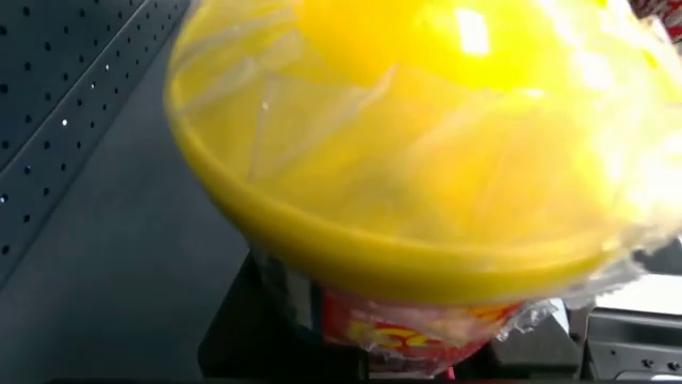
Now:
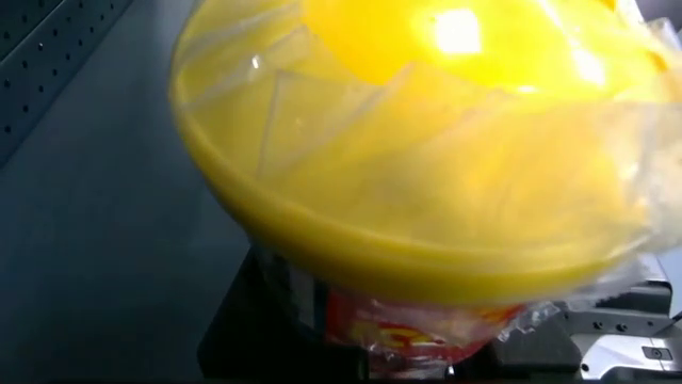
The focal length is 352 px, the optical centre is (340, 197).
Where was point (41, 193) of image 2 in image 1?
[99, 240]
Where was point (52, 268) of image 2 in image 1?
[113, 321]
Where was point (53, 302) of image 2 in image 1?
[116, 357]
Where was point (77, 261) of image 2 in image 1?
[136, 314]
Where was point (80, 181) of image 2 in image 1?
[136, 228]
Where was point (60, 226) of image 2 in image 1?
[118, 276]
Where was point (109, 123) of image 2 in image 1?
[160, 166]
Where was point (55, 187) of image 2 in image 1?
[112, 234]
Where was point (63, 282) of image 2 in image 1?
[124, 336]
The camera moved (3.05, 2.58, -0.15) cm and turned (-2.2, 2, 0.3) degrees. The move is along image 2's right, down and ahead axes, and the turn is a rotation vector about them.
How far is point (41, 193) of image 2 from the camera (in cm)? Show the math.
In image 1: (99, 240)
Lens distortion: small
Without the rotation = (99, 240) rotated by (2.2, -2, -0.3) degrees = (82, 229)
Shift in x = 82 - 41 = 41 px
Pixels from centre = 82 - 340 = -258 px
Depth = (focal length × move right - pixels from centre × move ahead) / shift = (352 × 3.05 - (-258) × (-0.15)) / 41 = (1073.6 - 38.7) / 41 = 1034.9 / 41 = 25.2 cm
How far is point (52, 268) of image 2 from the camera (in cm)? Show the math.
In image 1: (113, 321)
Lens distortion: small
Without the rotation = (113, 321) rotated by (2.2, -2, -0.3) degrees = (99, 310)
Shift in x = 99 - 52 = 47 px
Pixels from centre = 99 - 340 = -241 px
Depth = (focal length × move right - pixels from centre × move ahead) / shift = (352 × 3.05 - (-241) × (-0.15)) / 47 = (1073.6 - 36.15) / 47 = 1037.45 / 47 = 22.1 cm
